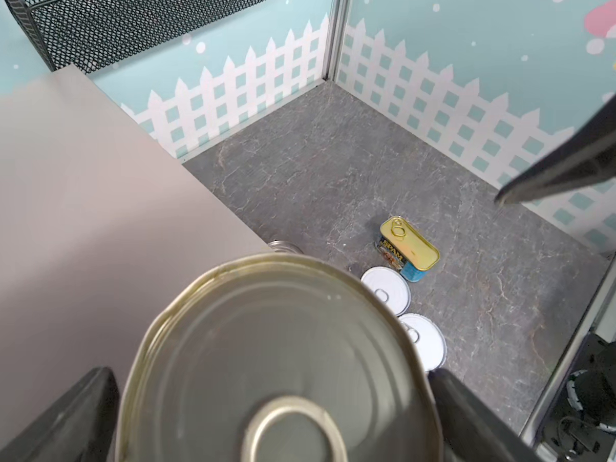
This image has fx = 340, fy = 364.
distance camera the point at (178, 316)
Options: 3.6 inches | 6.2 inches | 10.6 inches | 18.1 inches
3.6 inches
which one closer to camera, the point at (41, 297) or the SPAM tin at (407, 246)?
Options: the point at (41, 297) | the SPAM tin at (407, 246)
the point at (41, 297)
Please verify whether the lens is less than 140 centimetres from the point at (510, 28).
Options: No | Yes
Yes
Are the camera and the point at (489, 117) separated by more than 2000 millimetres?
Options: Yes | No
No
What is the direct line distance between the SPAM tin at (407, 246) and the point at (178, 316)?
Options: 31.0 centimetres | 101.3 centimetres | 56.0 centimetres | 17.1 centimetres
56.0 centimetres
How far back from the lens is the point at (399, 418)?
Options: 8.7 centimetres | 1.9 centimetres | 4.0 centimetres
8.7 centimetres
